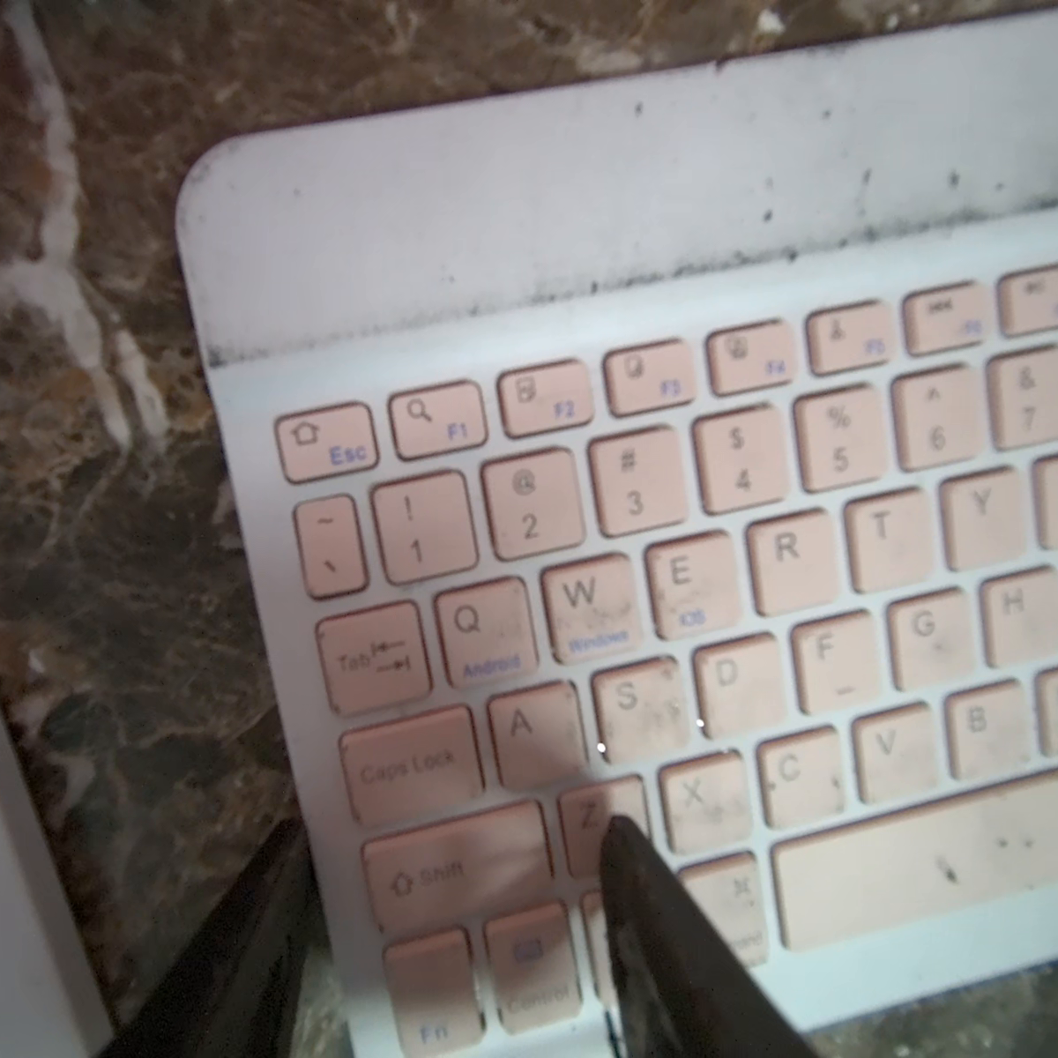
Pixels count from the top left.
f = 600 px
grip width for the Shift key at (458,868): 15 millimeters
